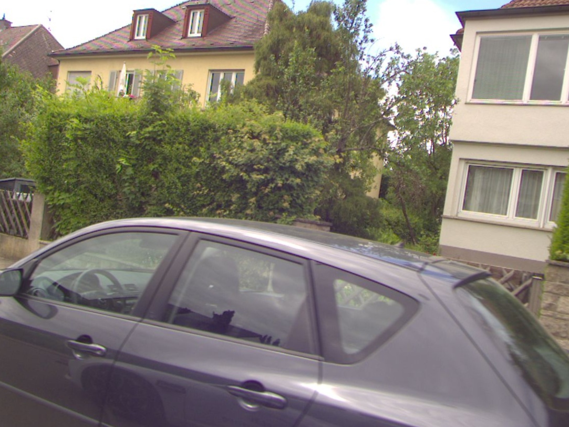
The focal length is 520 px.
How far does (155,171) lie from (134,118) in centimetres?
85

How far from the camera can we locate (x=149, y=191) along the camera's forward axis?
24.4 ft

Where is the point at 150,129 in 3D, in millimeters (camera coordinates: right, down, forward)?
(-1849, -1117, 7147)

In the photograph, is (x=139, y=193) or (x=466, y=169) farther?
(x=466, y=169)

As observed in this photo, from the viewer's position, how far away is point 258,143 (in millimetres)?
5925

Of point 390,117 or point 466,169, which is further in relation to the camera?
point 466,169

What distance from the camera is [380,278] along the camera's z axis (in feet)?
6.46

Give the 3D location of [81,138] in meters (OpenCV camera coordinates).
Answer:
(-3.16, -1.13, 8.07)

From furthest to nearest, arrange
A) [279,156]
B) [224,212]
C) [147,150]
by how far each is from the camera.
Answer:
1. [147,150]
2. [224,212]
3. [279,156]

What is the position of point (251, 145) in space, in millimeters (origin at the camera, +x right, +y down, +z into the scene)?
(-410, -805, 6446)

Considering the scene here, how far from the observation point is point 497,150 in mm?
12656

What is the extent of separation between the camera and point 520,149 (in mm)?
12388

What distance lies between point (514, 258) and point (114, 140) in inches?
372

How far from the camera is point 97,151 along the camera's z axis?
25.5 ft

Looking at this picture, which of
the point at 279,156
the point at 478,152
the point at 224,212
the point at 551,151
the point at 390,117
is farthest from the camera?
the point at 478,152

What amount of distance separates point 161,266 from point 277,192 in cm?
268

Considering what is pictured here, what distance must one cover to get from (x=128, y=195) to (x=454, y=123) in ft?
28.9

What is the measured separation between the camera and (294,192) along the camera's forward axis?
6.36 metres

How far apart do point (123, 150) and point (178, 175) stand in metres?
1.06

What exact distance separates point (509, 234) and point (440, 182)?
1468 cm

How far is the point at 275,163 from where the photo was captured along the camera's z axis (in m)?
6.29

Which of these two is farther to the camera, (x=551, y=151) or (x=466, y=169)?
(x=466, y=169)

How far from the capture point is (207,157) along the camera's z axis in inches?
267
